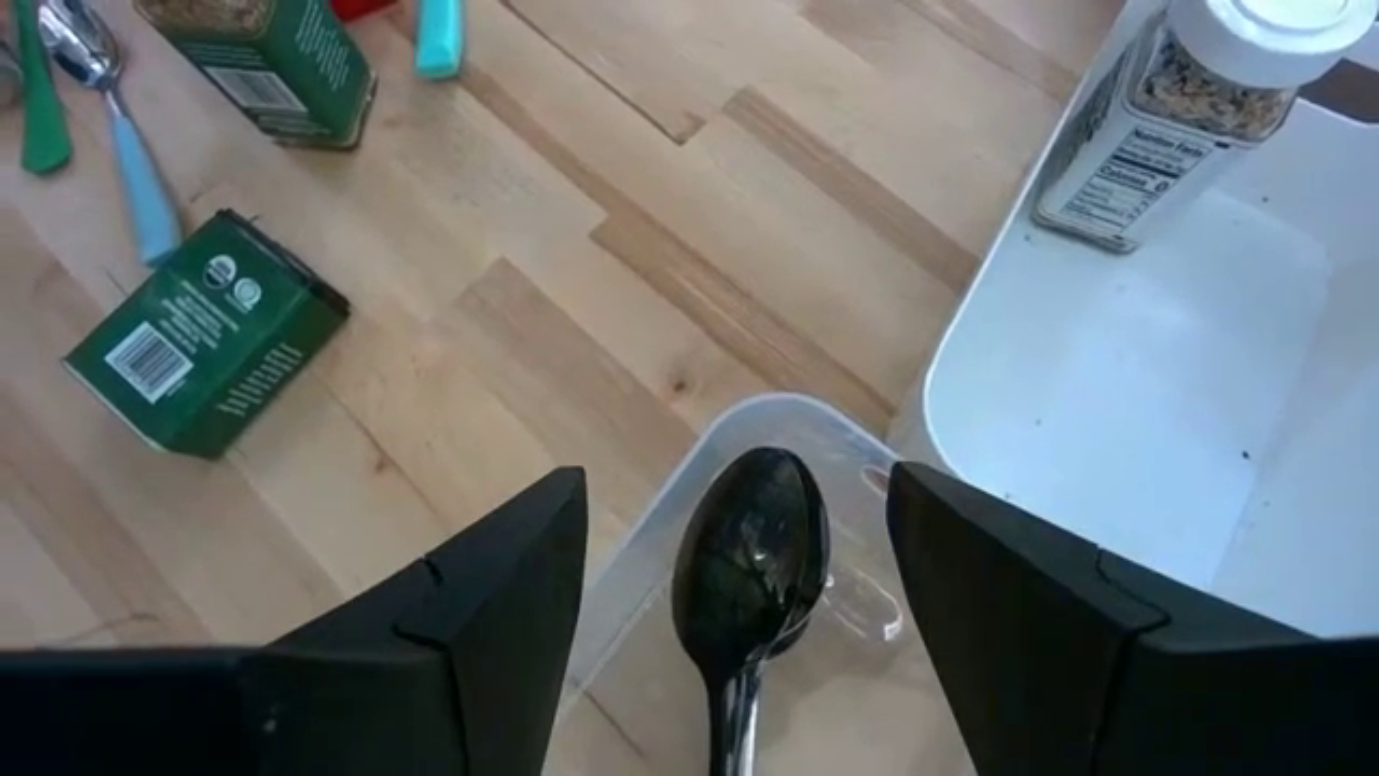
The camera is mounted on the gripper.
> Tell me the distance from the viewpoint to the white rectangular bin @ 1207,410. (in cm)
26 cm
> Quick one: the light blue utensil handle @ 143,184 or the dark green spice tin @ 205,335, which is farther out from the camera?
The light blue utensil handle
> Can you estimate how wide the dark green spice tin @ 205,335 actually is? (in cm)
8 cm
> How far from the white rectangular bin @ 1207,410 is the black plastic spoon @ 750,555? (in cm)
19 cm
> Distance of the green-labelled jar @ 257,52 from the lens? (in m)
0.25 m
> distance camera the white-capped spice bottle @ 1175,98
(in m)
0.20 m
